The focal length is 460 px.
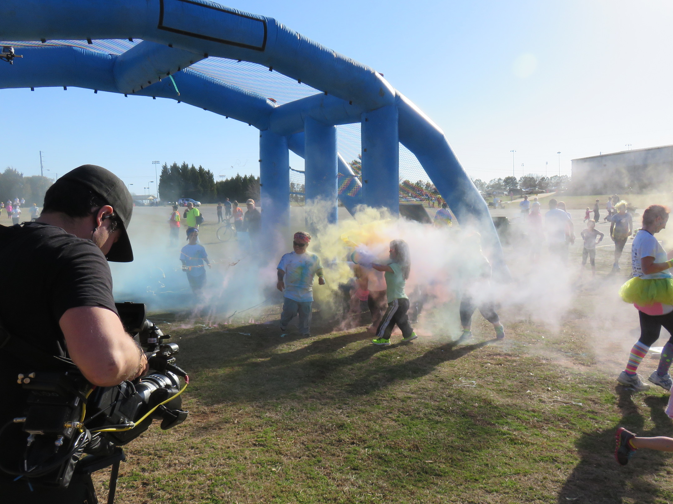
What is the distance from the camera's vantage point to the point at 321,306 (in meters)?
8.79

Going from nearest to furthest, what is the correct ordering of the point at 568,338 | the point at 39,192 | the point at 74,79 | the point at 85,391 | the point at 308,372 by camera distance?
the point at 85,391 → the point at 308,372 → the point at 568,338 → the point at 74,79 → the point at 39,192

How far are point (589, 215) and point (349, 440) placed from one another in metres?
26.9

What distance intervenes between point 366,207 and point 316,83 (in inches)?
88.4

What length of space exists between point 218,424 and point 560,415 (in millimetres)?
3197

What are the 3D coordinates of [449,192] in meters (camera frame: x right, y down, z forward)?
(2.27, -1.20, 9.36)

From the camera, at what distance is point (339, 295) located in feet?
28.0

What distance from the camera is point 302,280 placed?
23.9ft

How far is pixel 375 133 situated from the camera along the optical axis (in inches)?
323

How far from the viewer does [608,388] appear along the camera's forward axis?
16.4 feet

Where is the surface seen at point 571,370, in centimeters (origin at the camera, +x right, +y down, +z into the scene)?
(281, 143, 552)

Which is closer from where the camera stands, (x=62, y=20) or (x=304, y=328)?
(x=62, y=20)

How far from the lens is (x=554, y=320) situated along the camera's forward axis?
797 cm

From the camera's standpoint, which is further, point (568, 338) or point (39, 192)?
point (39, 192)

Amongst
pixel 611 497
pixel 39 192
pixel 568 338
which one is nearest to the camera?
pixel 611 497

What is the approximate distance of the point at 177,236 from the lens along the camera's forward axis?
54.3ft

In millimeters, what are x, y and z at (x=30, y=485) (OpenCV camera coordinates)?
(-889, 680, 1295)

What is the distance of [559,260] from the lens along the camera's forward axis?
12.1m

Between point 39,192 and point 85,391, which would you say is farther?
point 39,192

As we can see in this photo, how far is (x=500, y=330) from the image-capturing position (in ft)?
22.7

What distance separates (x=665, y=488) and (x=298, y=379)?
3.42 meters

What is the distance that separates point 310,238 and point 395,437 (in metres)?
4.91

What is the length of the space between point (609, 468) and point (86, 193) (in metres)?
3.94
